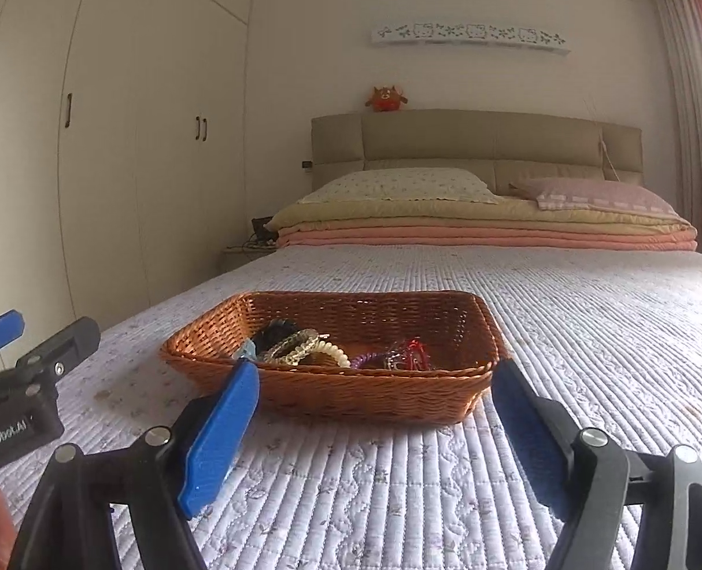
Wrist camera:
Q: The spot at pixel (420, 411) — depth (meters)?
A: Maybe 0.249 m.
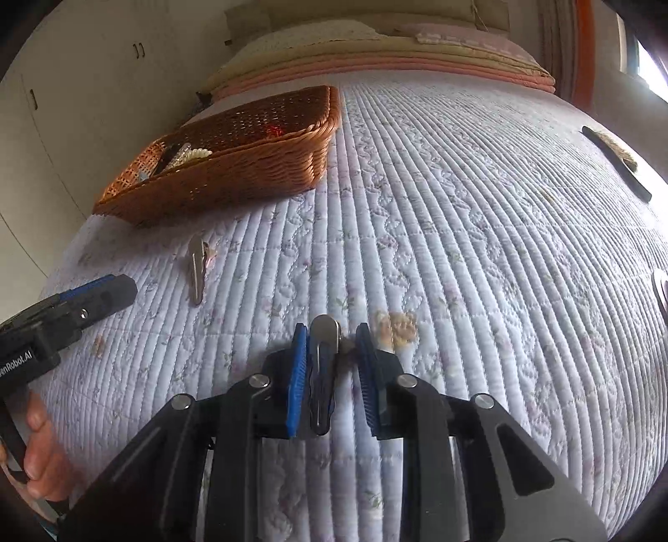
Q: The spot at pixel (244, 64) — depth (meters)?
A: Maybe 0.808 m.
